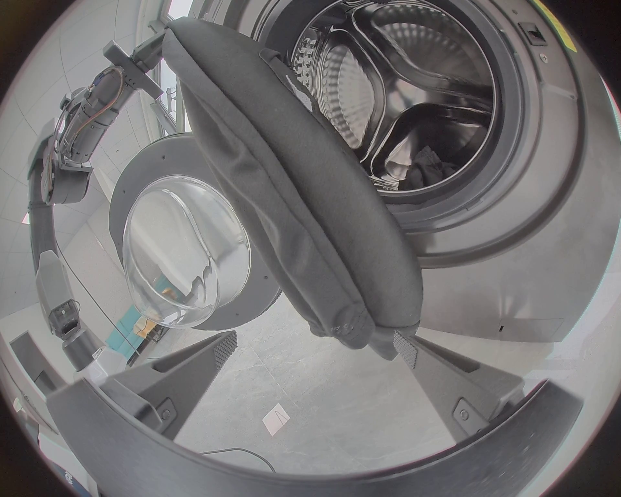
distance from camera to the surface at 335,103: 14.5 inches.
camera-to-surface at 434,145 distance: 12.3 inches.
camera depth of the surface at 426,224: 7.2 inches.
